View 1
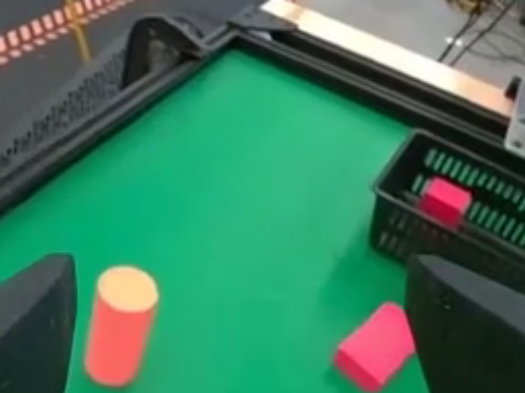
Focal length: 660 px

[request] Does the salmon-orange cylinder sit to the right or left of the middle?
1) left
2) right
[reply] 1
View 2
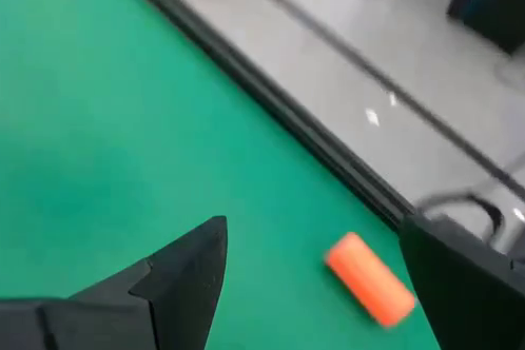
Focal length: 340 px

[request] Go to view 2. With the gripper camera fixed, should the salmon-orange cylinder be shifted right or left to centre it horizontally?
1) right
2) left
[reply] 2
